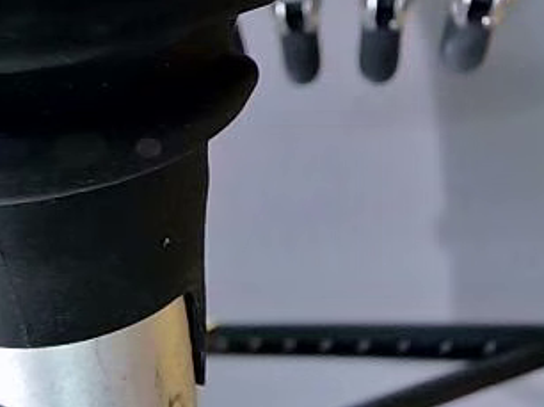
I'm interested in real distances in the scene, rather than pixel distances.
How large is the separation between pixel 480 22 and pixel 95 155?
0.442ft

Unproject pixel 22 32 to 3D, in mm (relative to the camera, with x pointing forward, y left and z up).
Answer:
(51, 23, 16)

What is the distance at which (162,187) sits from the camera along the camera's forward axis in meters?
0.07

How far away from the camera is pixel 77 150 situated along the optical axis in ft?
0.20

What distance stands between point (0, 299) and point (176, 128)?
0.111 feet

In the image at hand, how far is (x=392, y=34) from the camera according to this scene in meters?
0.17

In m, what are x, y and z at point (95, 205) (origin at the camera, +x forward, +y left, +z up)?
(0.070, 0.022, 0.000)

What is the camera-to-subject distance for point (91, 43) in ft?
0.18

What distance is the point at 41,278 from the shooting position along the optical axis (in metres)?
0.07

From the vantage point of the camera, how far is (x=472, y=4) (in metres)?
0.15

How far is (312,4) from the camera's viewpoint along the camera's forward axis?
16.1 cm

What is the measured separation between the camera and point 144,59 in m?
0.06

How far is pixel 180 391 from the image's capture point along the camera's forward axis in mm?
93

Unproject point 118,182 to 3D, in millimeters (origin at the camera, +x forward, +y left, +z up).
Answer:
(69, 19, 3)
